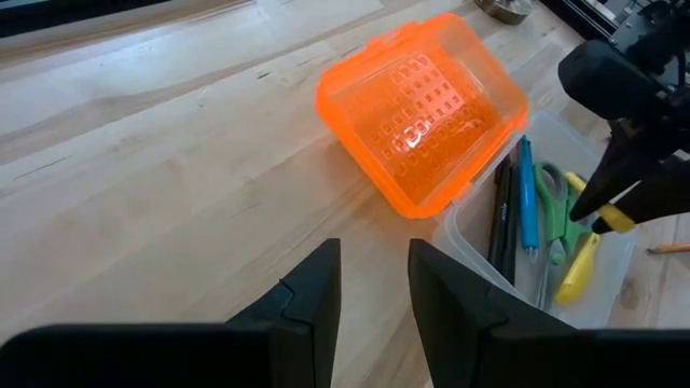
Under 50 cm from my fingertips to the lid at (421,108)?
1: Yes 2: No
1
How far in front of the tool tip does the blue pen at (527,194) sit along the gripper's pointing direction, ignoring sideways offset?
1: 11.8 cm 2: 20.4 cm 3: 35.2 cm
2
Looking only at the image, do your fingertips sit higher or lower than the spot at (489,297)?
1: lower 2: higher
2
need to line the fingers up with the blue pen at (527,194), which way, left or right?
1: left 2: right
2
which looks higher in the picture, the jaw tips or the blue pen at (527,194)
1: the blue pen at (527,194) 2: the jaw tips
1
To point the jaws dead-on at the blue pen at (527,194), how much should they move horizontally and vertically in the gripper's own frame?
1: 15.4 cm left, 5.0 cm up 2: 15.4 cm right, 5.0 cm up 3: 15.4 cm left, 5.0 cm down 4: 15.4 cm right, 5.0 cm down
4
